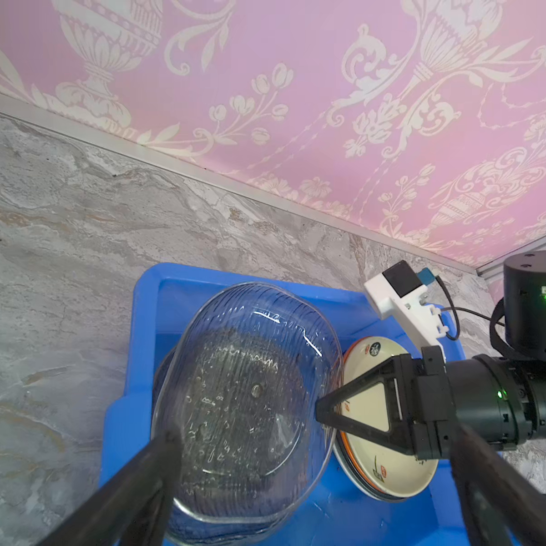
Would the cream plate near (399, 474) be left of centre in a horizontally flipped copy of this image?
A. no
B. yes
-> B.
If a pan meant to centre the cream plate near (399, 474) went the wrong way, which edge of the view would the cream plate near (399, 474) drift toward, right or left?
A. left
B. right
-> B.
